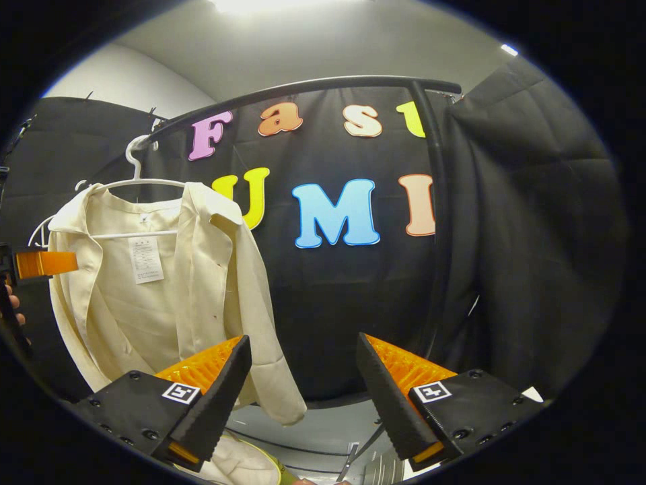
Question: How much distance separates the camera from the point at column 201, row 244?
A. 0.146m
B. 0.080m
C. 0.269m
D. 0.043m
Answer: C

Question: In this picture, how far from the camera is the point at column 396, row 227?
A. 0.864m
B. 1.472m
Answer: A

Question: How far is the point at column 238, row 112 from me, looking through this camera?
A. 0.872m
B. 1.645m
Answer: A

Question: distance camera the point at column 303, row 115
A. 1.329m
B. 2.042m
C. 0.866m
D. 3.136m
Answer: C

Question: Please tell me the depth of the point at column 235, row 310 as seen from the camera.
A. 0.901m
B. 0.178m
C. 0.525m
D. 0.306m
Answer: D

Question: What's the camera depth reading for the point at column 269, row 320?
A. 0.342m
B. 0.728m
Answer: A

